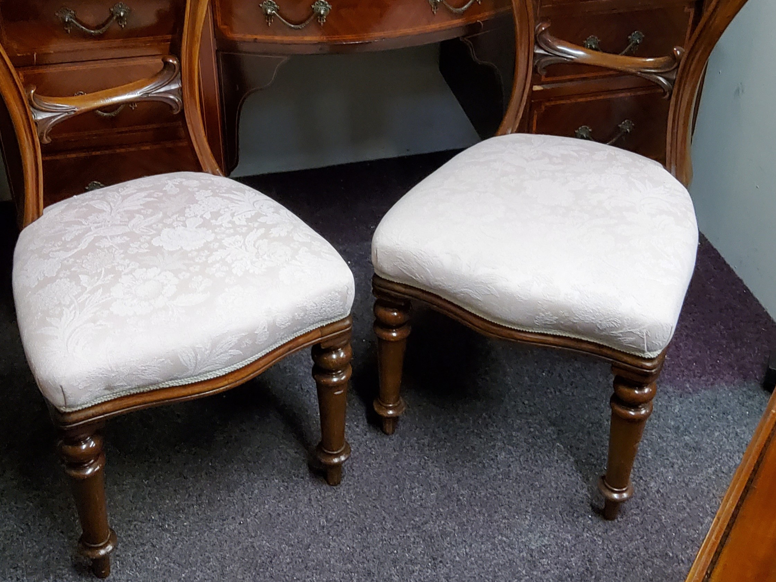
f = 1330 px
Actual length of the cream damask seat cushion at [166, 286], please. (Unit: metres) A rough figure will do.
Roughly 0.5 metres.
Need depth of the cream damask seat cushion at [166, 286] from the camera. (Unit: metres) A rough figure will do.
Roughly 1.8 metres.
